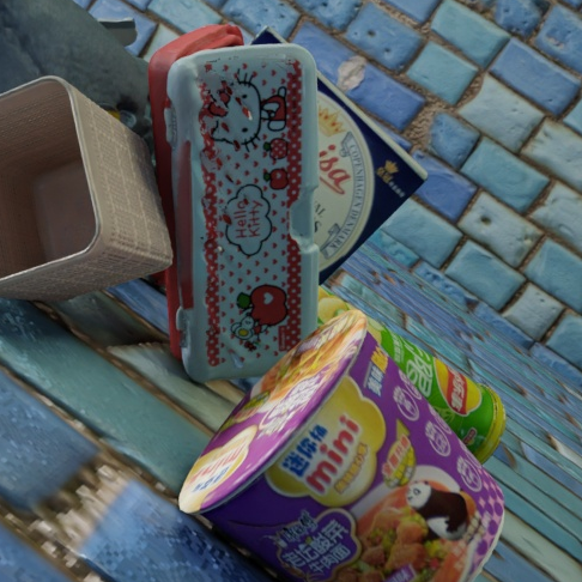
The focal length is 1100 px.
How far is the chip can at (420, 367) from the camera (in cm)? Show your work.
Edges: (319, 288), (500, 441)
Actual span across the view ≈ 17.5 cm
Span in the image = √((500 - 319)² + (441 - 288)²) = 237 px
Distance from the camera = focal length · actual span / span in the image = 1100 · 17.5 / 237 = 81.2 cm
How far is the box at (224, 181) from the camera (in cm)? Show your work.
Edges: (230, 25), (239, 379)
Actual span across the view ≈ 19.9 cm
Span in the image = √((239 - 230)² + (379 - 25)²) = 354 px
Distance from the camera = focal length · actual span / span in the image = 1100 · 19.9 / 354 = 61.8 cm
